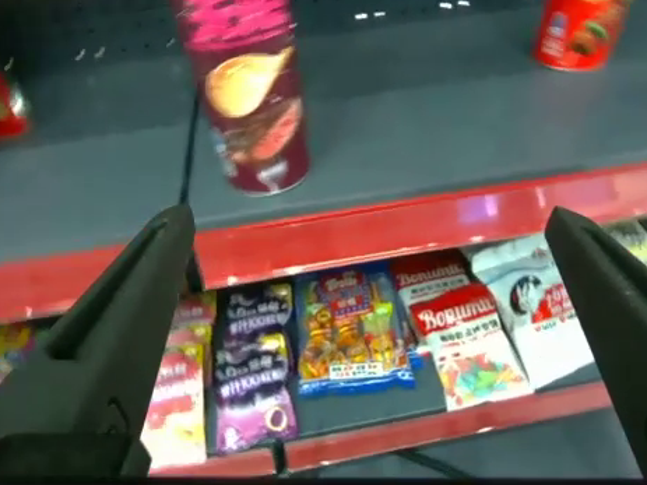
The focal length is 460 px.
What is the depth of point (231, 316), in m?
0.73
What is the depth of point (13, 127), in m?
0.42
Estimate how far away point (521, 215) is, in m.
0.33
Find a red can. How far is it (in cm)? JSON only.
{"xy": [586, 9], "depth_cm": 38.2}
